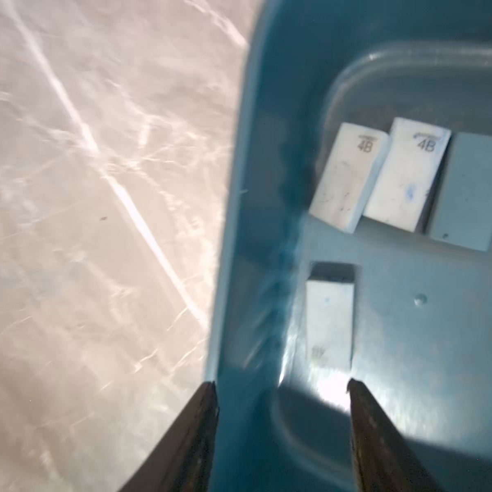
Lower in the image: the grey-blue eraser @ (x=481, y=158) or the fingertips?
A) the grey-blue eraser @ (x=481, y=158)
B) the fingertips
B

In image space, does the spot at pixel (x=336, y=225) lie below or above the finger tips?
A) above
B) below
A

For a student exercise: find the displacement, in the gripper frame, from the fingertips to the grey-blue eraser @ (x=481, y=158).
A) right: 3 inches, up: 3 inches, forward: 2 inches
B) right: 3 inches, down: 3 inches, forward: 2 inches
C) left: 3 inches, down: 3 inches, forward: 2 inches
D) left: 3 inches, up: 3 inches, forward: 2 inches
A

